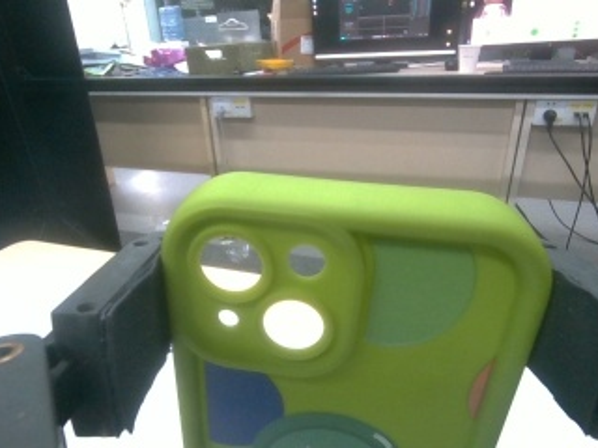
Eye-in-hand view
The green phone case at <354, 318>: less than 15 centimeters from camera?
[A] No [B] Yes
B

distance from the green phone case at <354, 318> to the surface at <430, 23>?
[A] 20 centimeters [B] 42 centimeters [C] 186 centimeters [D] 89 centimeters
C

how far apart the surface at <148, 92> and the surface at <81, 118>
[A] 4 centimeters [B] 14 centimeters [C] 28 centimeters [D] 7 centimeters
C

